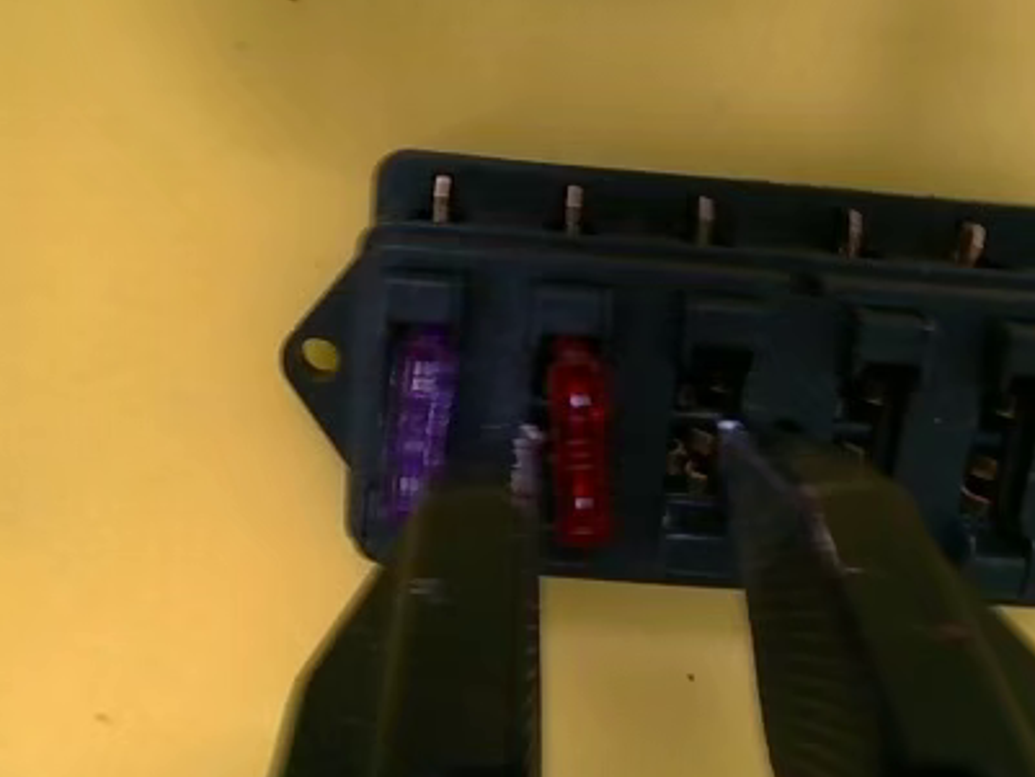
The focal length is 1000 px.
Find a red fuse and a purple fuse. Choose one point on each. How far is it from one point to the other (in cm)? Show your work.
Red fuse: pixel (579, 434), depth ≈ 10.0 cm
Purple fuse: pixel (414, 429), depth ≈ 10.0 cm
Offset across the image ≈ 1.7 cm
Depth offset = 10.0 - 10.0 = 0.0 cm
Distance = √(offset across the image² + depth offset²) = √(1.7² + 0.0²) = 1.7 cm
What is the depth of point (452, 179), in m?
0.108
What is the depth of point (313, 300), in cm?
11.6
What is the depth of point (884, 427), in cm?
10.6
